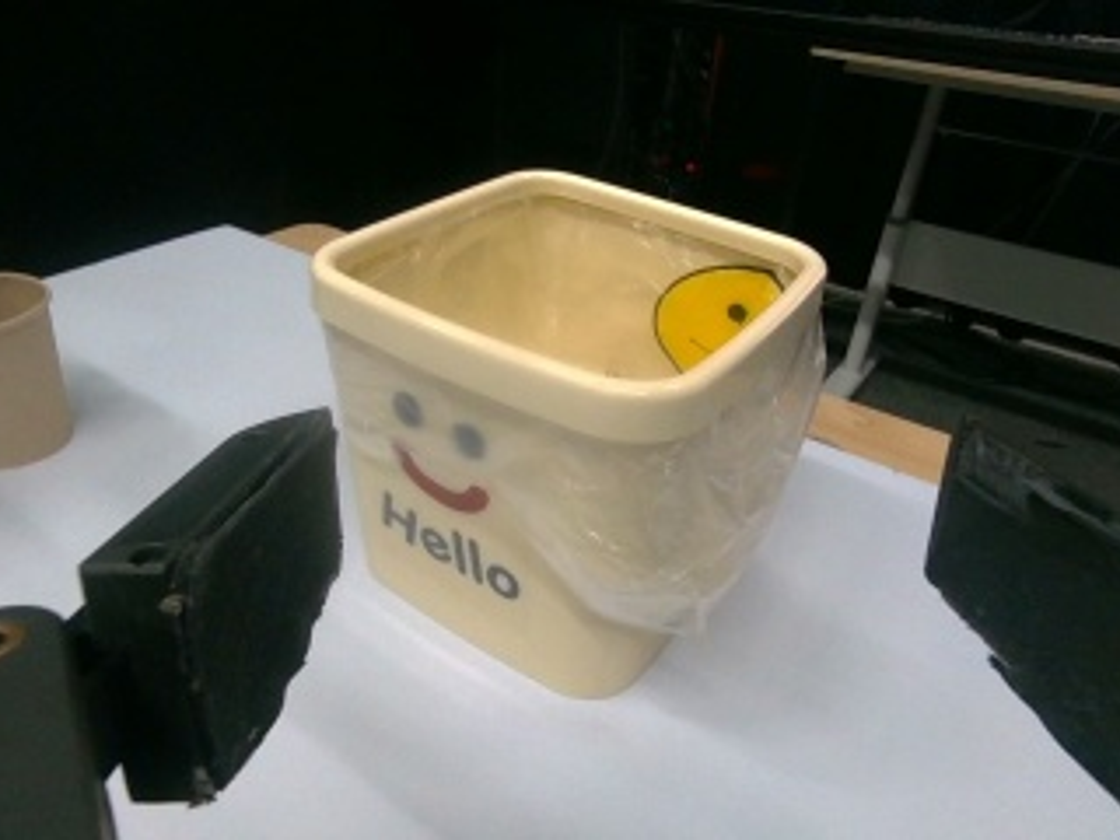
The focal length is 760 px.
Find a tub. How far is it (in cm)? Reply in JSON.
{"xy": [572, 421], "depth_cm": 22.0}
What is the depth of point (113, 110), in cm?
90.7
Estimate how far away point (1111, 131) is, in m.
1.58
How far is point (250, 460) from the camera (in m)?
0.08
